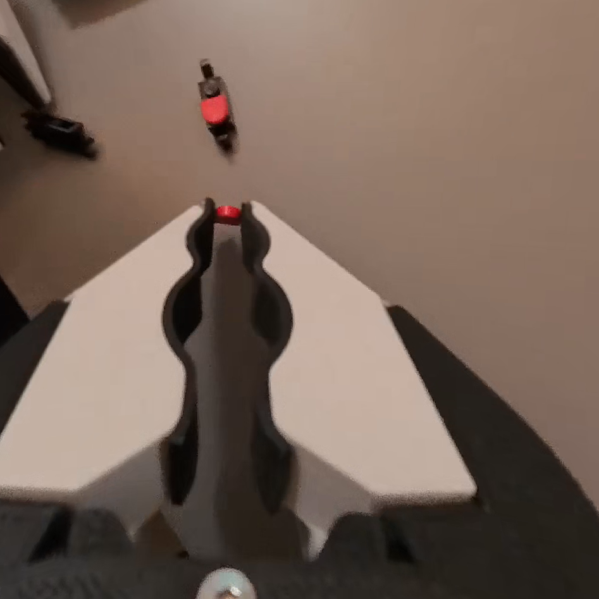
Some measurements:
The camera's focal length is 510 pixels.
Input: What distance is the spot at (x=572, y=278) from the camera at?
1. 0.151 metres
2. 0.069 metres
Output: 1
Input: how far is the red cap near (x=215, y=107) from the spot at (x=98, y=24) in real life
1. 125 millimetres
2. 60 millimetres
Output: 2
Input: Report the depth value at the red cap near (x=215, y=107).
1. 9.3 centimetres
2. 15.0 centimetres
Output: 2
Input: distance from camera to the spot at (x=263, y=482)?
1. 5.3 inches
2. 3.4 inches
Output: 2
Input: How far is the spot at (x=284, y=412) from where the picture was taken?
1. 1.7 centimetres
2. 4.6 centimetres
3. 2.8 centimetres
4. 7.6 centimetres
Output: 4
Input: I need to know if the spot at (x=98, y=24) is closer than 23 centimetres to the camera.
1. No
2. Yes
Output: 2
